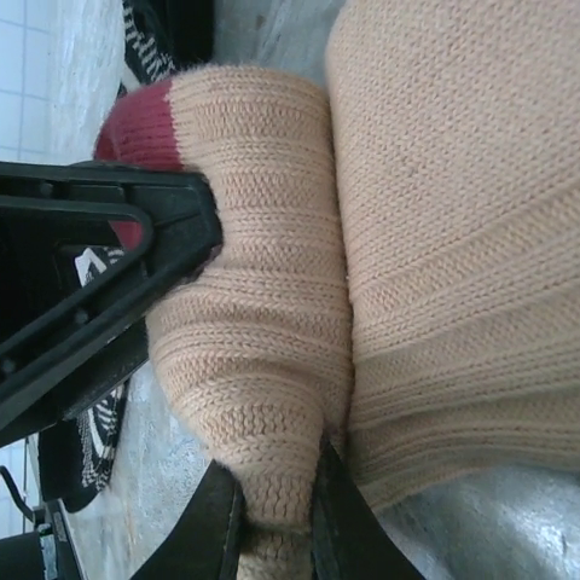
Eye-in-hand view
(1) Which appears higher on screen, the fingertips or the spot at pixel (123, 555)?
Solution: the fingertips
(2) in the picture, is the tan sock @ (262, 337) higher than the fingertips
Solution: yes
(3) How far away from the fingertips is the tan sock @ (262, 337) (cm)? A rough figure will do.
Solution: 3 centimetres
